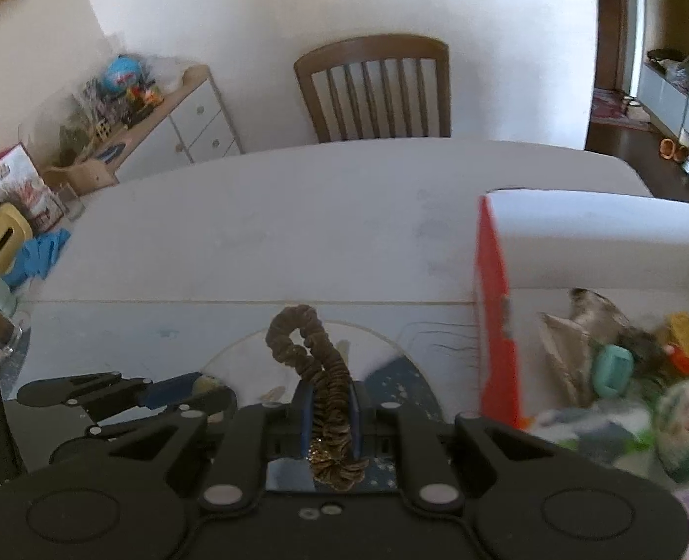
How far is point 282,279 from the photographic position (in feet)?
1.284

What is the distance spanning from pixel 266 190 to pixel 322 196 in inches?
3.67

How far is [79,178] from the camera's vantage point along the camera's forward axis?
0.690 meters

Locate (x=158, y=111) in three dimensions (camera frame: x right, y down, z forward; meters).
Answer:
(-0.549, -0.514, 0.910)

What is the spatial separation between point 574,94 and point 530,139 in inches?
9.96

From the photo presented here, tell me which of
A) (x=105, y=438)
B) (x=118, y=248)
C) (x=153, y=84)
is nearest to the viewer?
(x=105, y=438)

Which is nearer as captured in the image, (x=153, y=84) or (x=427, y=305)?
(x=427, y=305)

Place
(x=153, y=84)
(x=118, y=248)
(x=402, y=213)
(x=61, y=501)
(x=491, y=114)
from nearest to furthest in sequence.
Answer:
(x=61, y=501), (x=402, y=213), (x=118, y=248), (x=153, y=84), (x=491, y=114)

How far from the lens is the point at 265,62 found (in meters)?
1.054

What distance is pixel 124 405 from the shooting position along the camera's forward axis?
0.209 meters

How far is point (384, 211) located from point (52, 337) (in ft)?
1.689

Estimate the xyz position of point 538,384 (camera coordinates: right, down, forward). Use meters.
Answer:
(0.157, 0.082, 0.257)

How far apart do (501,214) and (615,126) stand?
2560 millimetres

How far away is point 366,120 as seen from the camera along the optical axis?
3.700 feet

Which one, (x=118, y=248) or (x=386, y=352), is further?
(x=118, y=248)

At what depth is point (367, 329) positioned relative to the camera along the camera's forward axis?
33.1 cm

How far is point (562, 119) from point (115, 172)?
1385 mm

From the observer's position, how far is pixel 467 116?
112.5 centimetres

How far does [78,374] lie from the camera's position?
14.29 inches

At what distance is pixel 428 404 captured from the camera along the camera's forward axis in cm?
27.4

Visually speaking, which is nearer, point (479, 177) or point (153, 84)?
point (479, 177)

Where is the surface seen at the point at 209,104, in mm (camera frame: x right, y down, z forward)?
(-454, -609, 1089)

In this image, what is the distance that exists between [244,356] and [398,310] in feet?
0.502
